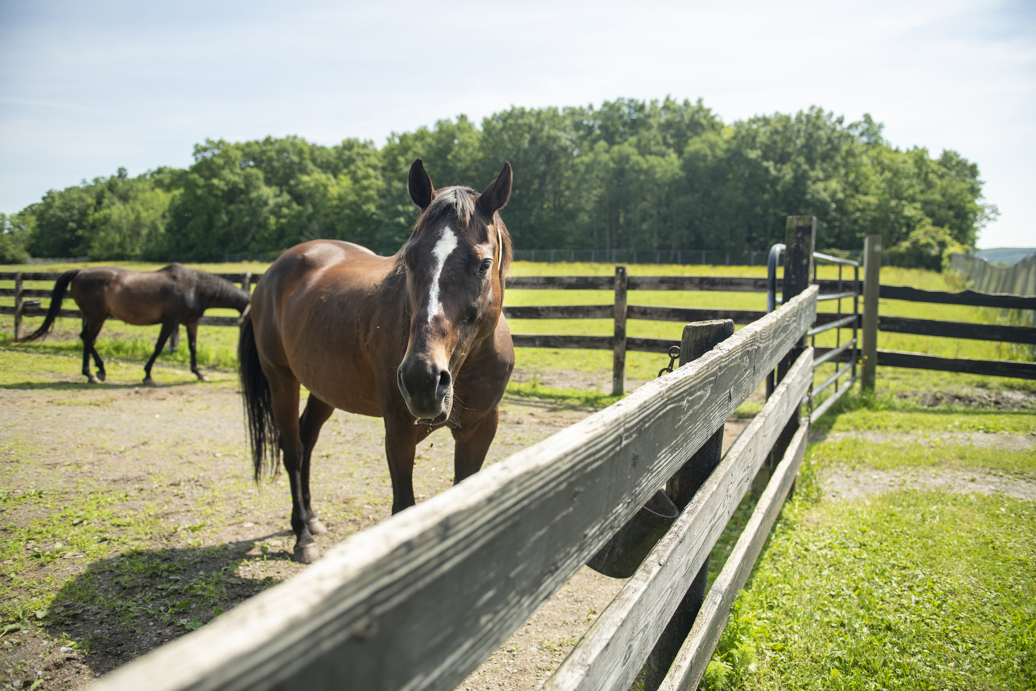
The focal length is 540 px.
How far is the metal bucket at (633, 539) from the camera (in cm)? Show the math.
Endpoints: (673, 502), (602, 574)
True size: about 31.5 cm
Apparent size = sqrt((673 - 602)^2 + (574 - 502)^2) = 101 px
Depth = focal length * true size / apparent size = 540 * 31.5 / 101 = 168.4 cm
